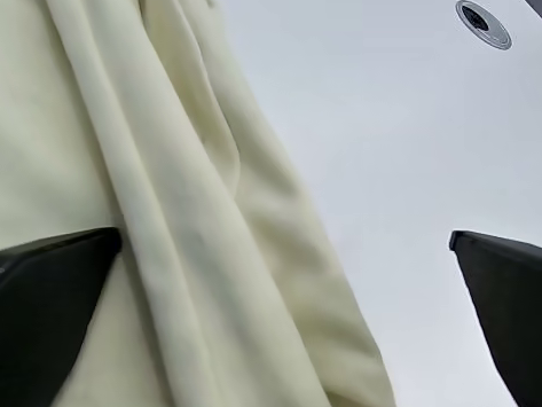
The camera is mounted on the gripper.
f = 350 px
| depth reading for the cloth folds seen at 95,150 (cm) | 10.7 |
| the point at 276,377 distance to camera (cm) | 8.9 |
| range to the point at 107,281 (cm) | 9.1 |
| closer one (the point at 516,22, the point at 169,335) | point at 169,335 |
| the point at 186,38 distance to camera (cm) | 13.2 |
